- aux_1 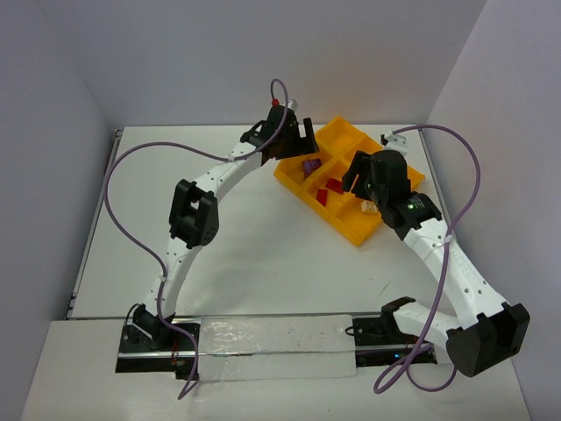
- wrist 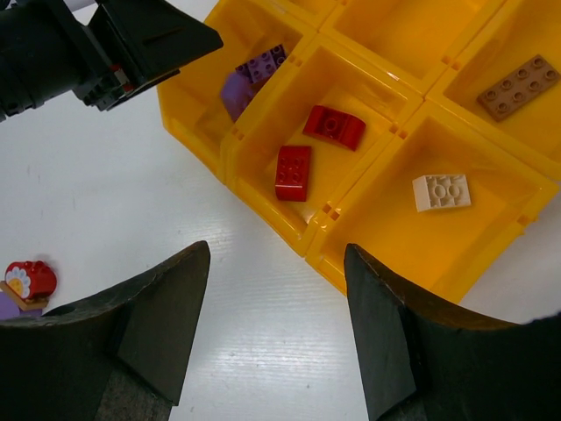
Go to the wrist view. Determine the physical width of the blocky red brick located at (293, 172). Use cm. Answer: 3.6
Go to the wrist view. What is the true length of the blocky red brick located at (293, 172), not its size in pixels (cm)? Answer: 6.1
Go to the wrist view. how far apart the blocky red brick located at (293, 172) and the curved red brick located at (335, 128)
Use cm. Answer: 6.4
